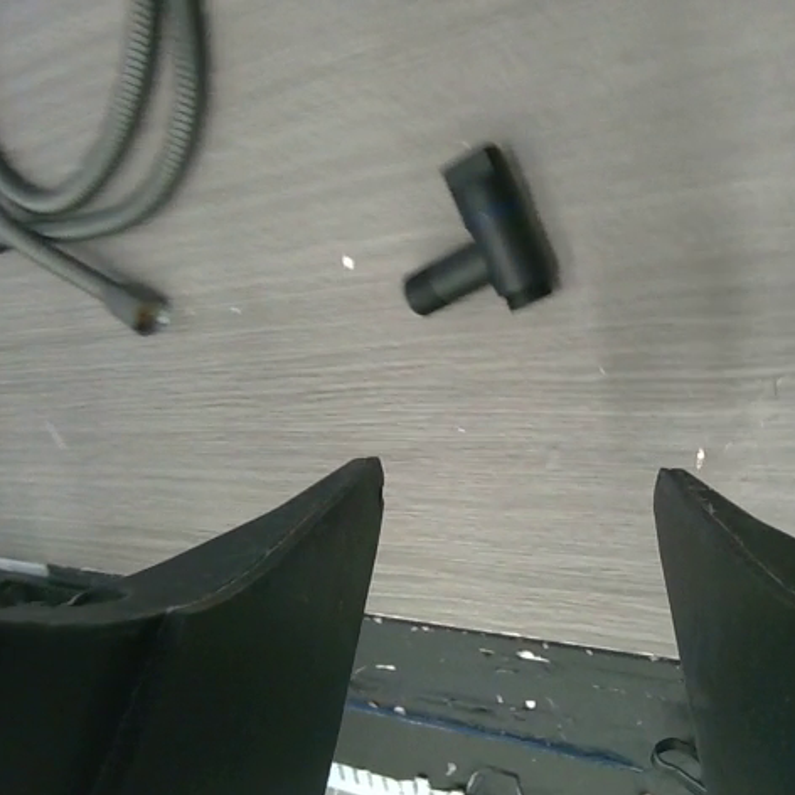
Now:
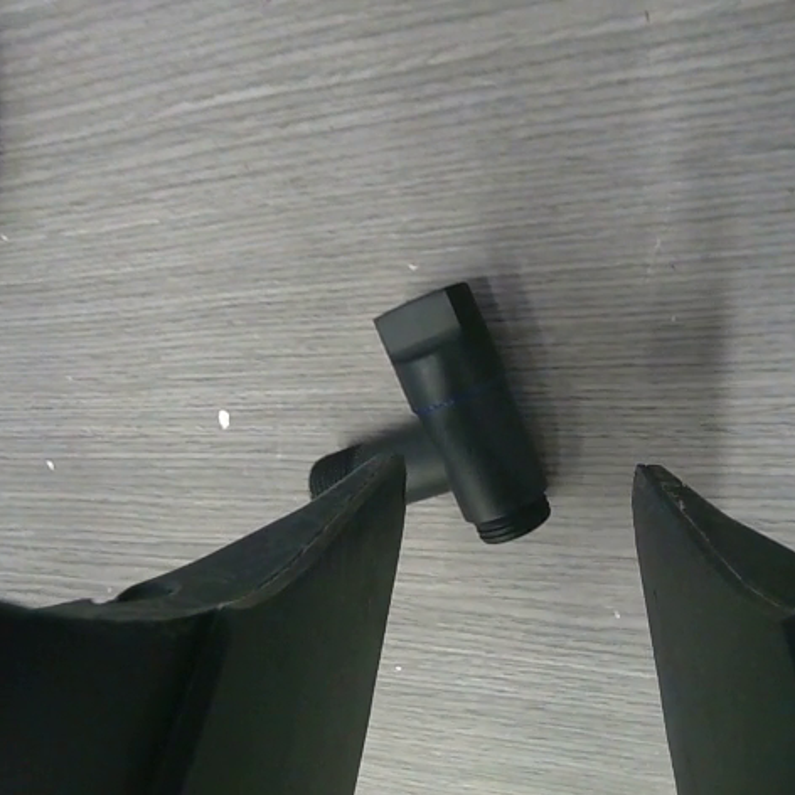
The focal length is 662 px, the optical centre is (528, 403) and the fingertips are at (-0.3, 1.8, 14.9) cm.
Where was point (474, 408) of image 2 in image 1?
[502, 218]
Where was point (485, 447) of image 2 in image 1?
[509, 243]
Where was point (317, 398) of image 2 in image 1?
[407, 240]
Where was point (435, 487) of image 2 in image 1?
[480, 279]
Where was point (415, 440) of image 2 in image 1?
[465, 252]
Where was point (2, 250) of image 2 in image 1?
[209, 163]
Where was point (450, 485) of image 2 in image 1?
[488, 274]
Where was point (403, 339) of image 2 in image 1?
[459, 179]
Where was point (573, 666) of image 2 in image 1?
[575, 412]
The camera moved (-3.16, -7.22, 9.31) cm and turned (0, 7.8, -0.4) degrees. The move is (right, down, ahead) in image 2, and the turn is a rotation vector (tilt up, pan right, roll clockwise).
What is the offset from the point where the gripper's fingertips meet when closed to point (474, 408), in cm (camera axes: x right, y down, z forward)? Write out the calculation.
Match in image 1: (502, 218)
Lens distortion: small
With the camera's turn undone = (502, 218) rotated by (0, -7.8, 0.4) degrees = (412, 215)
Parallax in y = 215 - 408 = -193 px
Pixels from centre = 215 - 403 = -188 px
Depth = (focal length · move down - pixels from centre · move ahead) / parallax = (662 · (-7.22) - (-188) · 9.31) / (-193) = (-4779.64 - (-1750.28)) / (-193) = -3029.36 / (-193) = 15.7 cm
Right of the camera = (x - centre x) · depth / focal length = (474 - 528) · 15.7 / 662 = -1.3 cm
Down from the camera = (y - centre y) · depth / focal length = (408 - 403) · 15.7 / 662 = 0.1 cm
Offset = (right, down, depth) - fingertips = (-1.3, 0.1, 15.7) - (-0.3, 1.8, 14.9) = (-1.0, -1.7, 0.8) cm
If I closed now, would that point be between the fingertips? no
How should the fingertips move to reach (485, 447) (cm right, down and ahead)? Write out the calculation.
Match in image 1: (509, 243)
Lens distortion: small
With the camera's turn undone = (509, 243) rotated by (0, -7.8, 0.4) degrees = (419, 240)
Parallax in y = 240 - 447 = -207 px
Pixels from centre = 240 - 403 = -163 px
Depth = (focal length · move down - pixels from centre · move ahead) / parallax = (662 · (-7.22) - (-163) · 9.31) / (-207) = (-4779.64 - (-1517.53)) / (-207) = -3262.11 / (-207) = 15.8 cm
Right of the camera = (x - centre x) · depth / focal length = (485 - 528) · 15.8 / 662 = -1.0 cm
Down from the camera = (y - centre y) · depth / focal length = (447 - 403) · 15.8 / 662 = 1.1 cm
Offset = (right, down, depth) - fingertips = (-1.0, 1.1, 15.8) - (-0.3, 1.8, 14.9) = (-0.7, -0.7, 0.9) cm
If I closed now, would that point be between the fingertips? maybe
